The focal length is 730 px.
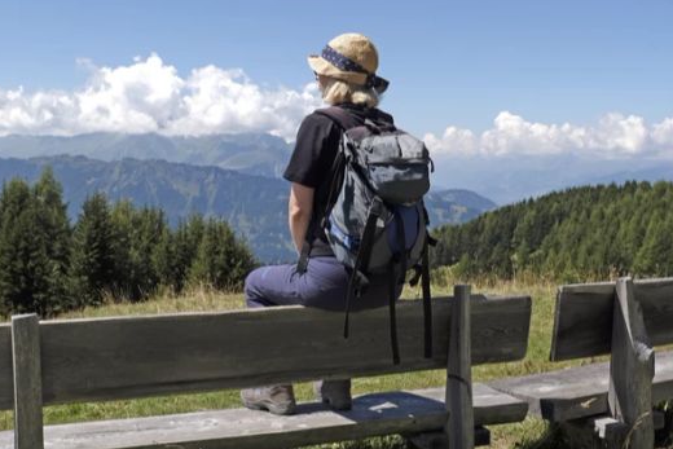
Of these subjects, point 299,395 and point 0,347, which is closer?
point 0,347

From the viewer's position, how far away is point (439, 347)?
160 inches

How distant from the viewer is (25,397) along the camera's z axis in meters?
2.94

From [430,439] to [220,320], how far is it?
147cm

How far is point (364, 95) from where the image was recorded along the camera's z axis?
13.6 feet

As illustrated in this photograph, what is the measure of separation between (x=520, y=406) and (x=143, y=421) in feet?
7.23

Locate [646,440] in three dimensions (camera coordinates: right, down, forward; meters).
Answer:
(1.81, 1.27, 4.67)

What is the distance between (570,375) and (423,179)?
261cm

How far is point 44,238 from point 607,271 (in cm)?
6515

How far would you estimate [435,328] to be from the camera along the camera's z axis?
13.3 feet

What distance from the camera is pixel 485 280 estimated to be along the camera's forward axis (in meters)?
17.9

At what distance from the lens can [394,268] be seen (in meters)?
3.72

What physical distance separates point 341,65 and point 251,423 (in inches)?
80.1

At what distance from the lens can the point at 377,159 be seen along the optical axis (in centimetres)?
353

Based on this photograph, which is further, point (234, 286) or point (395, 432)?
point (234, 286)

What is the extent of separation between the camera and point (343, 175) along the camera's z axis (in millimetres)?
3860

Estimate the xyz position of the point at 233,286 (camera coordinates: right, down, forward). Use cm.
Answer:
(-264, 159, 1851)

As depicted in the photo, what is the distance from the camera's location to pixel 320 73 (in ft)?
13.9

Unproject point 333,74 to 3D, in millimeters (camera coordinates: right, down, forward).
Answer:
(-22, -869, 4188)

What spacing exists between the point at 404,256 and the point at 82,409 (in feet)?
17.0

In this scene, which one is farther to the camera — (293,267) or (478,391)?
(478,391)

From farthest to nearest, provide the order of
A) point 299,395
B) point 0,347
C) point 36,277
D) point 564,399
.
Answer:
point 36,277
point 299,395
point 564,399
point 0,347

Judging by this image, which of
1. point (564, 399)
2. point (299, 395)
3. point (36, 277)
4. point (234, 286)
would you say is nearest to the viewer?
point (564, 399)
